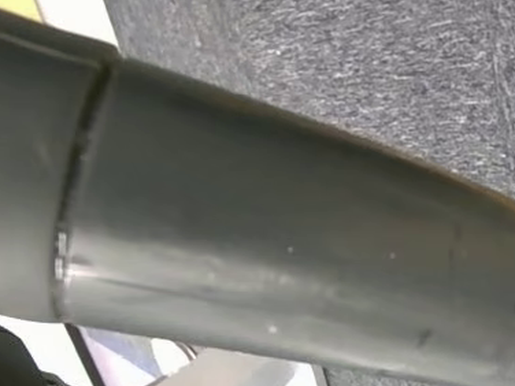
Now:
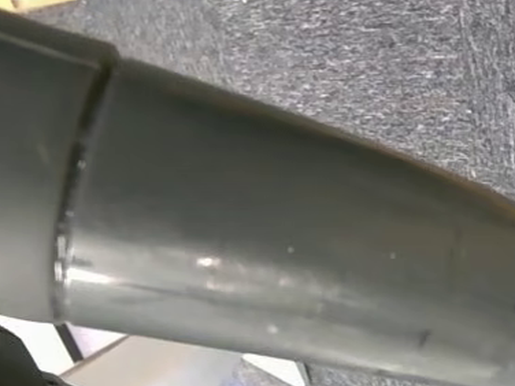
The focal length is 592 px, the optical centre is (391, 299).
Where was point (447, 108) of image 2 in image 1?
[481, 153]
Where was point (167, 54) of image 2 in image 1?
hidden
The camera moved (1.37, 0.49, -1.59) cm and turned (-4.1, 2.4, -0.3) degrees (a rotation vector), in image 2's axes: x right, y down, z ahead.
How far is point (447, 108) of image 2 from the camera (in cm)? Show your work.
Same point in image 1: (481, 153)
Lens distortion: small
Without the rotation = (481, 153) rotated by (4.1, -2.4, 0.3) degrees = (458, 109)
Parallax in x = 458 − 447 = 11 px
Pixels from centre = 458 − 391 = 67 px
Depth = (focal length × move right − pixels from centre × move ahead) / parallax = (592 × 1.37 − 67 × (-1.59)) / 11 = (811.04 − (-106.53)) / 11 = 917.57 / 11 = 83.4 cm
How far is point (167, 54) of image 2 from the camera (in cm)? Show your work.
Same point in image 1: hidden, so can't triangulate
Estimated depth ≈ 130.0 cm
